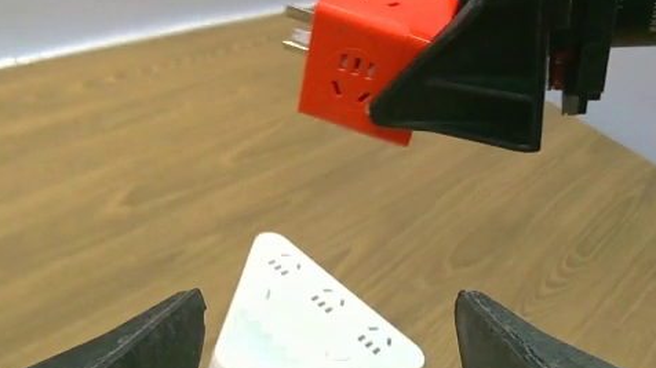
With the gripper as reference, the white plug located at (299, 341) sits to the left.
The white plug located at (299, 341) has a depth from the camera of 32.6 cm.
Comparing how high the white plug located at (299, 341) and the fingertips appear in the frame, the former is lower.
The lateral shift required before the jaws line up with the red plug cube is 1.8 cm right.
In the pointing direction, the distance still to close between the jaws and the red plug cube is 14.0 cm.
